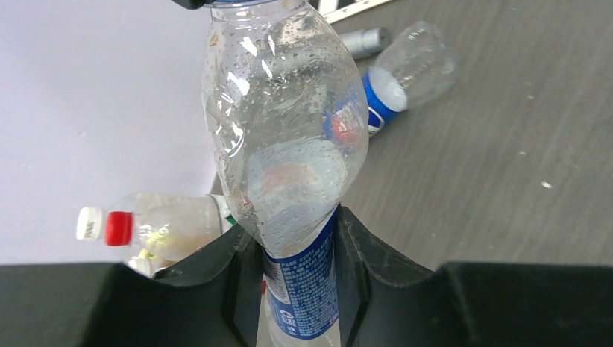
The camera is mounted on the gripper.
pixel (461, 249) observed depth: 27.3 cm
more distant of pixel (19, 33) / pixel (117, 143): pixel (117, 143)
dist pixel (162, 136) to pixel (115, 164): 9.3 cm
range pixel (19, 33) to pixel (117, 143): 19.2 cm
